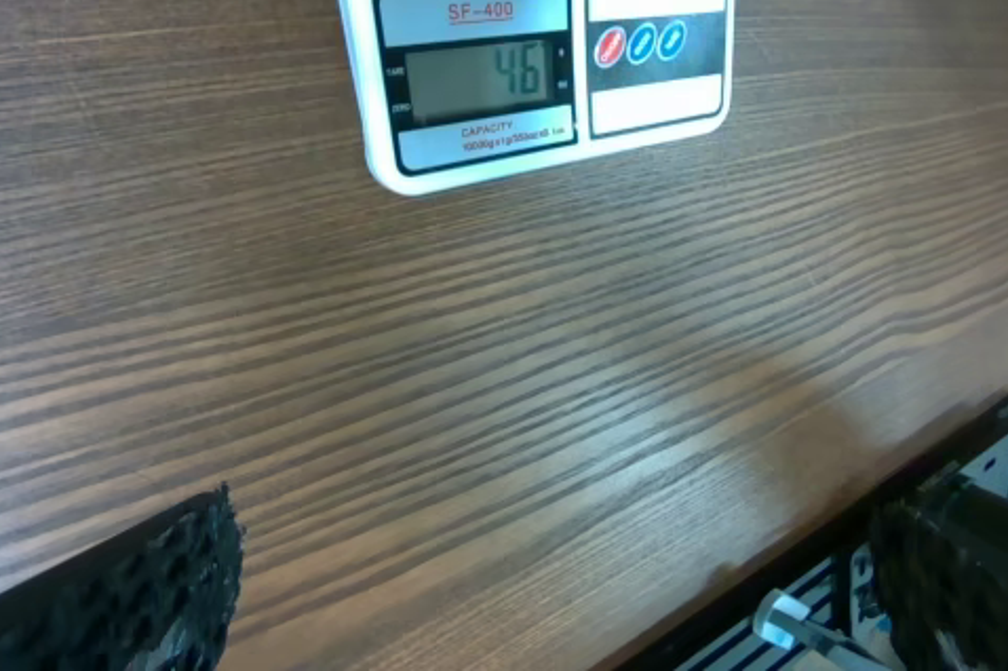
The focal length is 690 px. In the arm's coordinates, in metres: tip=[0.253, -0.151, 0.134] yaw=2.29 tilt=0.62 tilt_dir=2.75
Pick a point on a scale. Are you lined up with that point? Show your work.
Scale: pixel (540, 24)
Going straight down, the gripper lands at: (320, 319)
Gap right in the image ~ 0.069 m
Gap up in the image ~ 0.094 m
Image right, in the arm's axes = (cos(yaw), sin(yaw)) = (cos(2.29), sin(2.29)) = (-0.659, 0.752)
Image up, in the arm's axes = (-sin(yaw), cos(yaw)) = (-0.752, -0.659)
Move = gap right * image right + gap up * image up = 0.069 * (-0.659, 0.752) + 0.094 * (-0.752, -0.659) = (-0.116, -0.010) m
Target = tip + move = (0.253, -0.151) + (-0.116, -0.010) = (0.137, -0.161) m
Length of the move = sqrt((-0.116)**2 + (-0.010)**2) = 0.116 m
Lined up (within 0.02 m)? 0.116 >= 0.02, so no
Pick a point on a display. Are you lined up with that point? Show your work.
Display: pixel (475, 79)
Going straight down, the gripper lands at: (320, 319)
Gap right in the image ~ 0.047 m
Gap up in the image ~ 0.076 m
Image right, in the arm's axes = (cos(yaw), sin(yaw)) = (cos(2.29), sin(2.29)) = (-0.659, 0.752)
Image up, in the arm's axes = (-sin(yaw), cos(yaw)) = (-0.752, -0.659)
Move = gap right * image right + gap up * image up = 0.047 * (-0.659, 0.752) + 0.076 * (-0.752, -0.659) = (-0.088, -0.015) m
Target = tip + move = (0.253, -0.151) + (-0.088, -0.015) = (0.165, -0.166) m
Length of the move = sqrt((-0.088)**2 + (-0.015)**2) = 0.089 m
Lined up (within 0.02 m)? 0.089 >= 0.02, so no
